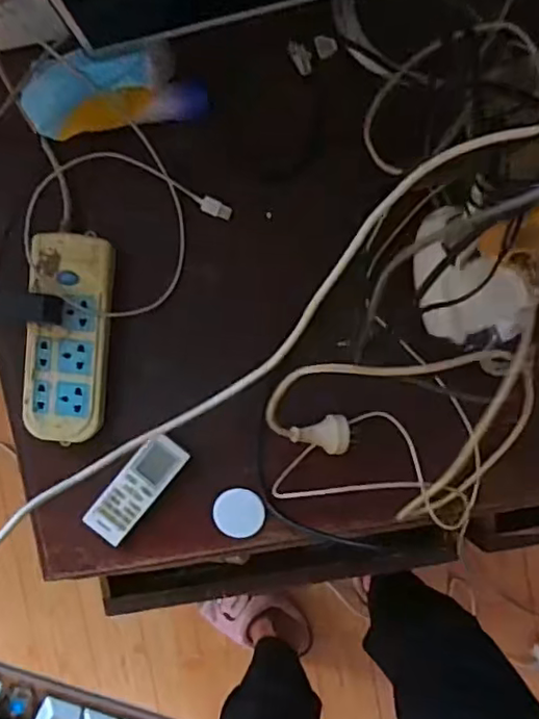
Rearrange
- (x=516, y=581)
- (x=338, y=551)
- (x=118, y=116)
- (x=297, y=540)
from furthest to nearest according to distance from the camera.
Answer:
(x=516, y=581) → (x=338, y=551) → (x=297, y=540) → (x=118, y=116)

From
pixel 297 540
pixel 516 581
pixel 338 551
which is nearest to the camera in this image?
pixel 297 540

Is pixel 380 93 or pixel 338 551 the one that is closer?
pixel 380 93

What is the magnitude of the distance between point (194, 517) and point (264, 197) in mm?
336

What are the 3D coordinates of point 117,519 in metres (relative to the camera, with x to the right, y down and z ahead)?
(-0.155, 0.163, 0.617)

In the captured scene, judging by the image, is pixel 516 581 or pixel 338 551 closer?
pixel 338 551

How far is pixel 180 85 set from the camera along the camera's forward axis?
0.61 metres

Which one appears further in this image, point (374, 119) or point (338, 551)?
point (338, 551)

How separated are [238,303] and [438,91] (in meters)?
0.26

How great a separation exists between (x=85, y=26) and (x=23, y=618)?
3.310 feet

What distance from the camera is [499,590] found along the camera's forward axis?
1119 millimetres

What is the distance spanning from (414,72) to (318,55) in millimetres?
94

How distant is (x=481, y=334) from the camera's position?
22.94 inches

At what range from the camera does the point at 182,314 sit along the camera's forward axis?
63.1 centimetres

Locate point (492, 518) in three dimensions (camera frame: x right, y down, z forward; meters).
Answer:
(0.249, 0.179, 0.710)

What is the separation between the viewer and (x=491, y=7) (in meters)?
0.64

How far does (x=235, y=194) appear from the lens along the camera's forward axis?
636mm

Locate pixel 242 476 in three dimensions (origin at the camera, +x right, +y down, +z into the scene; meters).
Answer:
(-0.028, 0.122, 0.649)

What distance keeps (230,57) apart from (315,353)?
0.946 feet

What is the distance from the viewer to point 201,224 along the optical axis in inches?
24.82

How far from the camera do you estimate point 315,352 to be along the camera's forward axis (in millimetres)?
620

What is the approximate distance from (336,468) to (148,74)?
39.6 centimetres

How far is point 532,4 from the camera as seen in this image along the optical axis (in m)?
0.63
